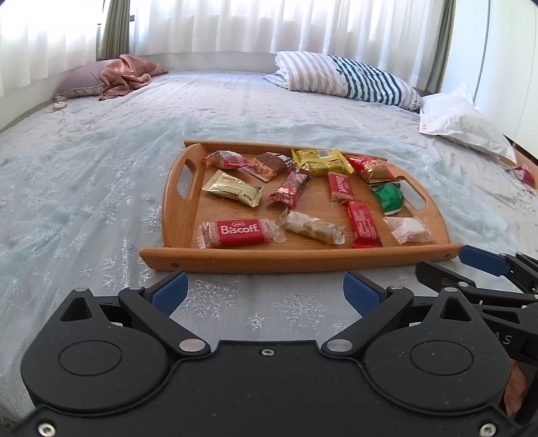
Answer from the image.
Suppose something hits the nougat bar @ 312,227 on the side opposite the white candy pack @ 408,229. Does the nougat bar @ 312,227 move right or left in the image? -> right
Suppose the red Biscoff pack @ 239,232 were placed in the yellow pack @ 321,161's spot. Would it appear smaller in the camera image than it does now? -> yes
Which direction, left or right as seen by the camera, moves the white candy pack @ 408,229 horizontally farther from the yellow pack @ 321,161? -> right
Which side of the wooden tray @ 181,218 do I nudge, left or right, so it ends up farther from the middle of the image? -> right
